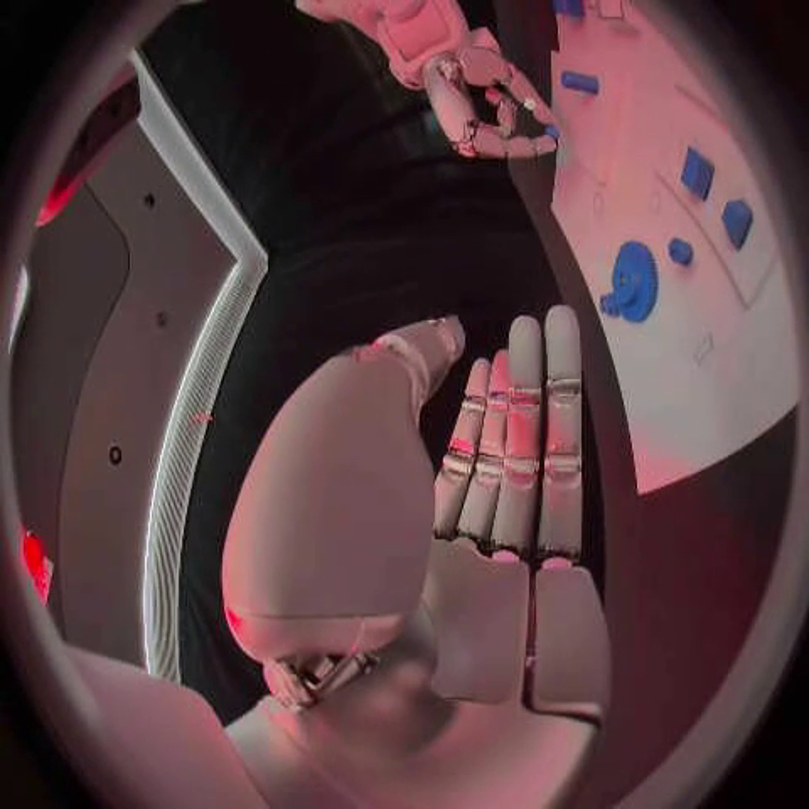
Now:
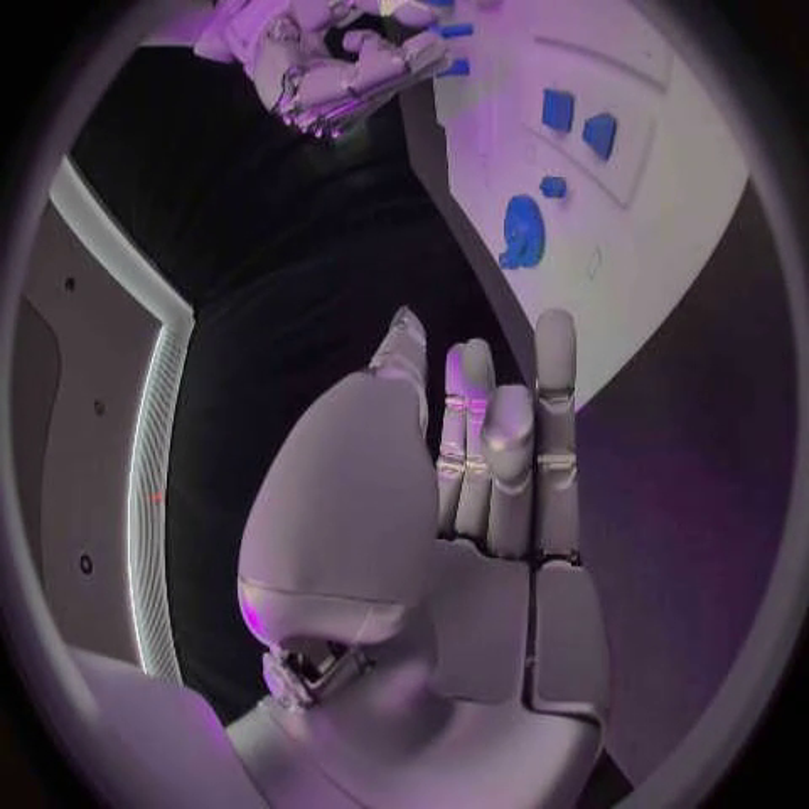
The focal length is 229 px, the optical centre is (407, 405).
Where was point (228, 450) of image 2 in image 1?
[278, 398]
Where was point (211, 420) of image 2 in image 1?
[267, 365]
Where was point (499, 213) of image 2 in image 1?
[609, 252]
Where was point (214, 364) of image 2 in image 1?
[280, 313]
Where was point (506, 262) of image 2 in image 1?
[606, 306]
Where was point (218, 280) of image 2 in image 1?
[296, 235]
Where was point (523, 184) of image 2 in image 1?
[642, 233]
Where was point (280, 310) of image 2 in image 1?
[354, 280]
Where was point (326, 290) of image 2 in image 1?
[403, 273]
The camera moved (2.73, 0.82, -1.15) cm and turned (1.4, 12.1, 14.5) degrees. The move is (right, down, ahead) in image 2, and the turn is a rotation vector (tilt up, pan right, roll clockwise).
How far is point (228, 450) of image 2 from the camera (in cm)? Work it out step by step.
In image 1: (278, 398)
Lens distortion: too large to triangulate
Estimated depth: about 75.5 cm
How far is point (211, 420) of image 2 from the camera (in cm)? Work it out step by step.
In image 1: (267, 365)
Lens distortion: too large to triangulate
Estimated depth: about 83.6 cm
